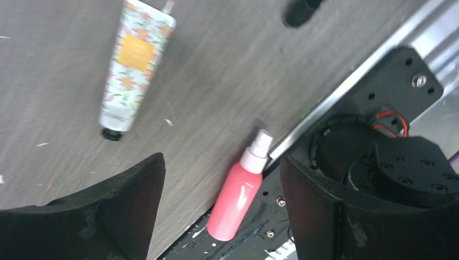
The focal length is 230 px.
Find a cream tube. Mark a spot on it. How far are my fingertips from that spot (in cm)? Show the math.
Where the fingertips would meet: pixel (221, 161), depth ≈ 14.9 cm
Cream tube: pixel (147, 24), depth ≈ 17.9 cm
Forward = object depth - fingertip depth = 17.9 - 14.9 = 3.0 cm
Right of the fingertips ≈ -5.8 cm
Down from the fingertips ≈ -10.1 cm
Total distance = √(forward² + right² + down²) = √(3.0² + (-5.8)² + (-10.1)²) = 12.0 cm
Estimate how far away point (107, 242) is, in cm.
7.8
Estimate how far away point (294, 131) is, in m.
0.235
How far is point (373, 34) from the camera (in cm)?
20.1
